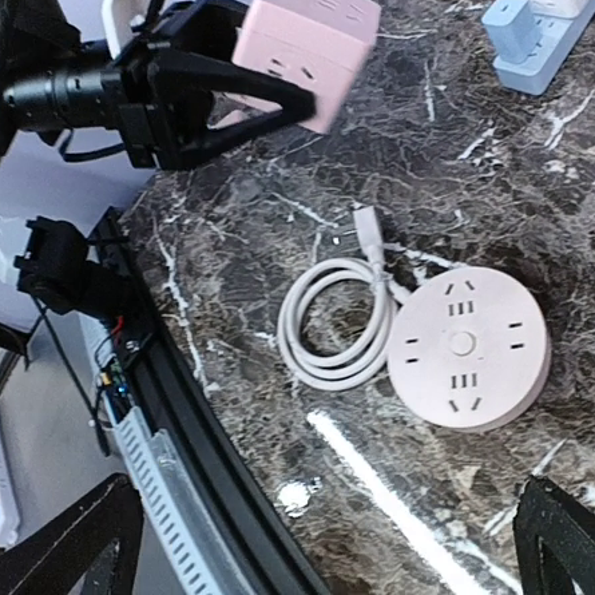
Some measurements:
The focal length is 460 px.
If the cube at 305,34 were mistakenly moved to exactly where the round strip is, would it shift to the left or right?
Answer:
right
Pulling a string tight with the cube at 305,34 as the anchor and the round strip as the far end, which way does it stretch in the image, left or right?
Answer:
right
